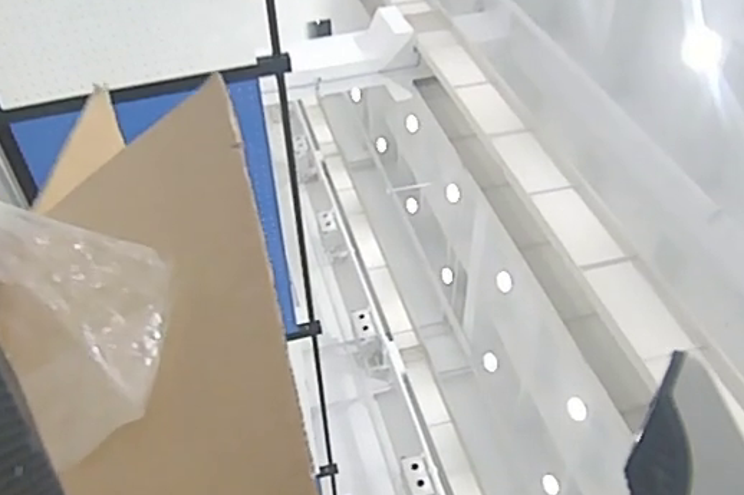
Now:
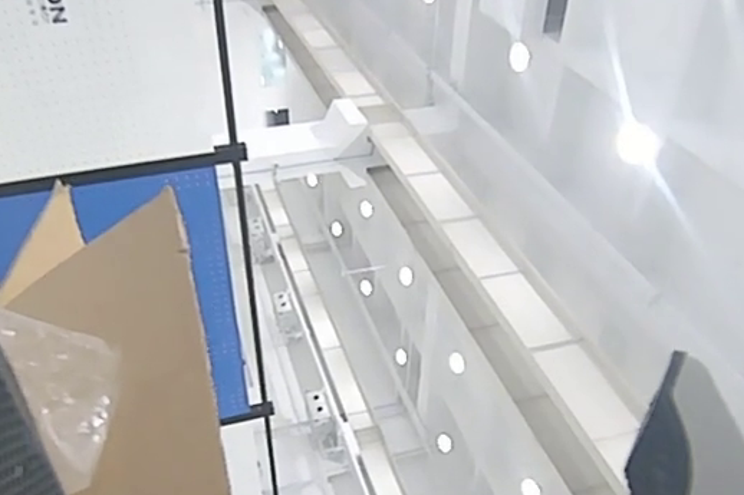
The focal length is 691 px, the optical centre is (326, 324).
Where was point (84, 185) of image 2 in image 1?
[125, 101]
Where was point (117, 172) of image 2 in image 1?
[158, 88]
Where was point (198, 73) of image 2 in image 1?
out of view
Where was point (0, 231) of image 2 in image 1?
[41, 141]
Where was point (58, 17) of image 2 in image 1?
out of view
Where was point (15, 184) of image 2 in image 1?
[57, 103]
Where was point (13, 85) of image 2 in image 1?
out of view
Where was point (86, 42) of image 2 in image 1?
out of view
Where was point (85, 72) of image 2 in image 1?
out of view
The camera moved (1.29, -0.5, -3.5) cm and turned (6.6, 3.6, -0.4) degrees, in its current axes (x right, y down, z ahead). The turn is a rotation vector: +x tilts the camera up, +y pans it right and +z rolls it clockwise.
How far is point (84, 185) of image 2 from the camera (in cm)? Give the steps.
In image 1: (125, 101)
Lens distortion: small
Without the rotation = (125, 101) rotated by (-6.6, -3.6, 0.4) degrees = (85, 181)
Parallax in y = 181 − 185 = -4 px, too small to triangulate
Depth by eye ≈ 251.9 cm
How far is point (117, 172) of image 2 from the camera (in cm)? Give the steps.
In image 1: (158, 88)
Lens distortion: small
Without the rotation = (158, 88) rotated by (-6.6, -3.6, 0.4) degrees = (119, 169)
Parallax in y = 169 − 172 = -3 px, too small to triangulate
Depth by eye ≈ 251.5 cm
